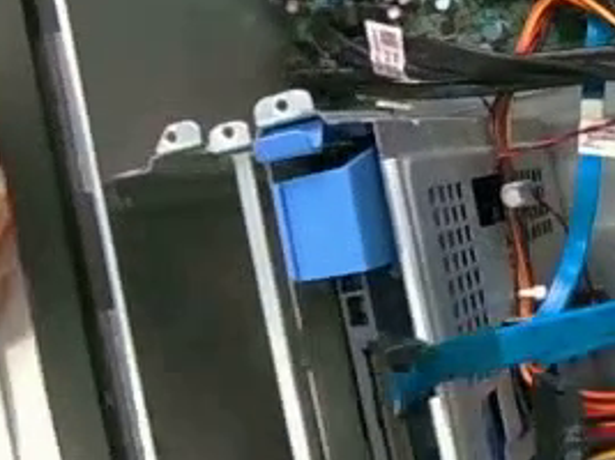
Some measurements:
By my estimate, pixel [226, 442] is 30.5 cm from the camera.
In this image, the depth of pixel [392, 148] is roughly 24.2 cm.
Measured from the camera, pixel [183, 373] is 28.8 cm away.
In camera coordinates, pixel [586, 449] has a depth of 18.2 cm.
When pixel [533, 123] and pixel [441, 336] are compared by camera distance, the farther is pixel [533, 123].
The distance from the camera to pixel [238, 318] is 33.2 cm.
The Euclidean distance from pixel [392, 148] to pixel [441, 336] measures 5.1 cm.
From pixel [238, 318] to pixel [226, 442] it is 4.5 cm.
